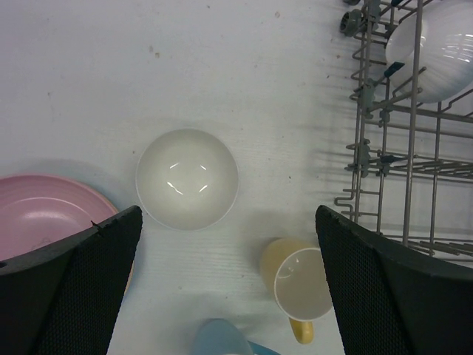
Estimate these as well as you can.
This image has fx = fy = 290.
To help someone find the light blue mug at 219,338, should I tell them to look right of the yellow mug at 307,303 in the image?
no
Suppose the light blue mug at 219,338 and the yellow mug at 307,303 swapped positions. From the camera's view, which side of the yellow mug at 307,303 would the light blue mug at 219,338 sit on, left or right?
right
